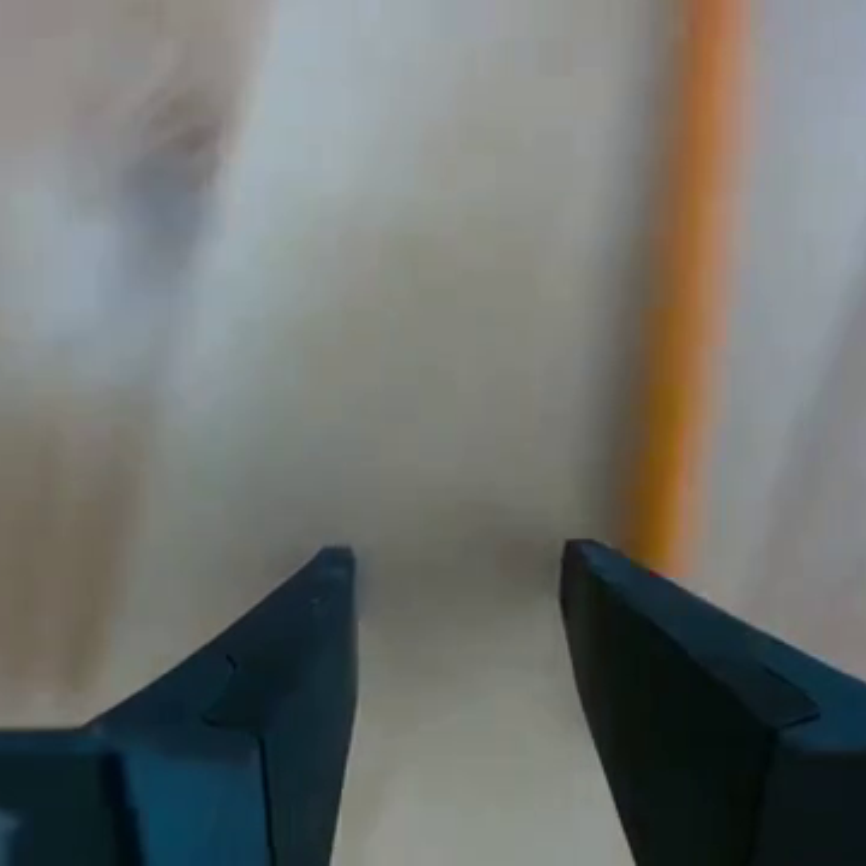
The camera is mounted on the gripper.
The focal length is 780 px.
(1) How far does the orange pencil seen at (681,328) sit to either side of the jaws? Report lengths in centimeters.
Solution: 3.2 centimeters to the right, more or less.
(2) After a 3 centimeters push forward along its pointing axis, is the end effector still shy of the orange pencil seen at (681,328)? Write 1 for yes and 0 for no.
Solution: 0
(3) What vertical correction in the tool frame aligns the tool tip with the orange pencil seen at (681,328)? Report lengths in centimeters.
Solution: Target offset 3.2 centimeters up.
